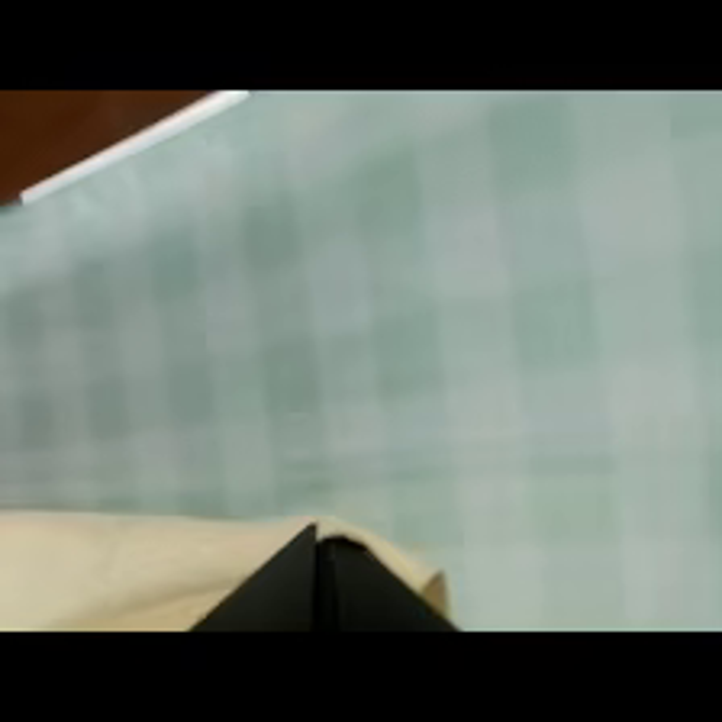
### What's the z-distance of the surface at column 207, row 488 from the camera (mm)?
490 millimetres

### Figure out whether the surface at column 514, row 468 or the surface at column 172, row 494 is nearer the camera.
The surface at column 514, row 468

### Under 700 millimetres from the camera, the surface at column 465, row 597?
Yes

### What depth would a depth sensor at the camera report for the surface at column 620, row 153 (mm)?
355 millimetres

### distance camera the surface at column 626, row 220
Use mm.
352 millimetres

